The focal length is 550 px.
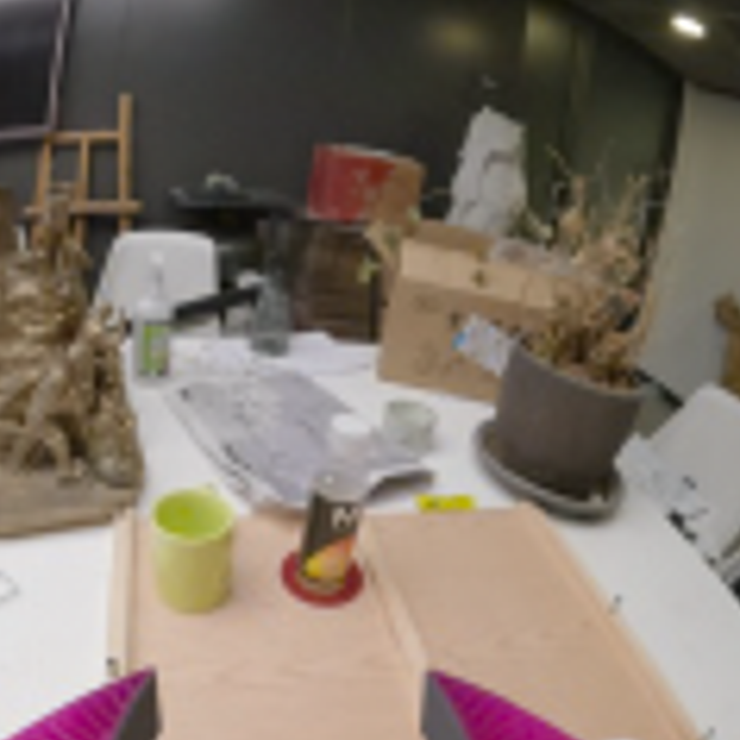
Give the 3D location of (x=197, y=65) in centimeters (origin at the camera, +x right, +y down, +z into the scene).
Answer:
(-70.8, -142.7, 212.0)

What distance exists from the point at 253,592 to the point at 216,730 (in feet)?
0.554

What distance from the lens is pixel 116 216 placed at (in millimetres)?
2243

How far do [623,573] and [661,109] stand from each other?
13.386ft

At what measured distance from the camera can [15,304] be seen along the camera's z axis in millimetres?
597

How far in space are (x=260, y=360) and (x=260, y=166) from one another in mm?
1699

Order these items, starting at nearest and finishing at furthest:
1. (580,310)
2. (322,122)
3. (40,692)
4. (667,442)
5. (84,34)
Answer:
1. (40,692)
2. (580,310)
3. (667,442)
4. (84,34)
5. (322,122)

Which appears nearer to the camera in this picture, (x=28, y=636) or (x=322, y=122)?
(x=28, y=636)

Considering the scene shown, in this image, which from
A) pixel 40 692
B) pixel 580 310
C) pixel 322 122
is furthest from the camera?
pixel 322 122

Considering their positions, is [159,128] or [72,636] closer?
[72,636]

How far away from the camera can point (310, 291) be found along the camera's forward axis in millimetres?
2264

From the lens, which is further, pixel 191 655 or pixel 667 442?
pixel 667 442

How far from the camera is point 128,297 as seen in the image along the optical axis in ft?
5.740

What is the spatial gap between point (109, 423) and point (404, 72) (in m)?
2.496

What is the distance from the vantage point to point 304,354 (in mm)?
1135

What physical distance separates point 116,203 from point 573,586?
2257mm

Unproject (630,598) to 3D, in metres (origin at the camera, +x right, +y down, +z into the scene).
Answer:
(0.353, 0.278, 0.615)

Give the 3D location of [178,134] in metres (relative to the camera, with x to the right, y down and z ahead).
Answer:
(-0.813, -1.107, 2.223)

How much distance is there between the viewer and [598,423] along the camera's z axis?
0.722 m

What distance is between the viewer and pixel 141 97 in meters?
2.080

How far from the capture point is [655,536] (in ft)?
2.533

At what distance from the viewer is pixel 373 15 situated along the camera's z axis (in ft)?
7.583

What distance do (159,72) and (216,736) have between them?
2.515m
